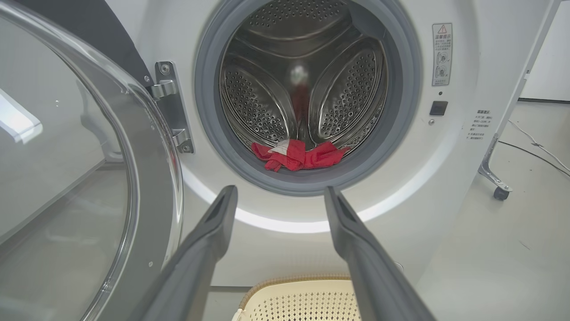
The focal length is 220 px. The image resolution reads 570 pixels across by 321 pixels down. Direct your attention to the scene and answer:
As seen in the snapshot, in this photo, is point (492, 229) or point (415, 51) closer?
point (415, 51)

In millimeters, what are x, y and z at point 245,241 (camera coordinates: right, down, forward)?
(-74, 167, 424)

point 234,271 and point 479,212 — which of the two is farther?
point 479,212

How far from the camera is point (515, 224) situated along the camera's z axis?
2.359 ft

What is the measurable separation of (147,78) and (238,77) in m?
0.339

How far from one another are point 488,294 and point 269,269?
54.3 centimetres

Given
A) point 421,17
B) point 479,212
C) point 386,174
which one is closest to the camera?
point 421,17

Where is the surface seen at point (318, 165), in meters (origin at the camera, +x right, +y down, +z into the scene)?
(0.065, 0.019, 0.415)

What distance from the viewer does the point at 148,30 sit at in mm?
262

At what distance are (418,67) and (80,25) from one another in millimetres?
366

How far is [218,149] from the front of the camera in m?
0.353

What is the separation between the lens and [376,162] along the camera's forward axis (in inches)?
13.93

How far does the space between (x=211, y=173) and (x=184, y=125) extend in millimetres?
93

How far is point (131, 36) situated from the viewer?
0.845 feet

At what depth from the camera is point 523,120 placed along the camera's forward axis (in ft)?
5.681

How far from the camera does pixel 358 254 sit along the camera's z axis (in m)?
0.065

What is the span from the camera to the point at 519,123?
1.676 metres

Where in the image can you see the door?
(67,178)
